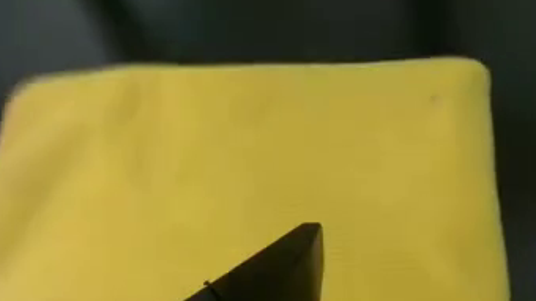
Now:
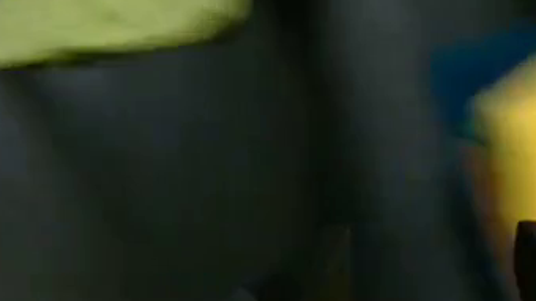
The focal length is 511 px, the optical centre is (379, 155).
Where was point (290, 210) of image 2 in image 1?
out of view
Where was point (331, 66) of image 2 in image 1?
out of view
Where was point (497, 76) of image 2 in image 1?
out of view
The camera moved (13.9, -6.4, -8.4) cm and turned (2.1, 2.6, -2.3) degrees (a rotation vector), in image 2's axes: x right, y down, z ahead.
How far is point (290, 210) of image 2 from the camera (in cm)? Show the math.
In image 1: out of view, so can't triangulate
Depth ≈ 30.3 cm
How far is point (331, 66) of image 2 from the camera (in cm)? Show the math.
In image 1: out of view, so can't triangulate
Depth ≈ 37.6 cm
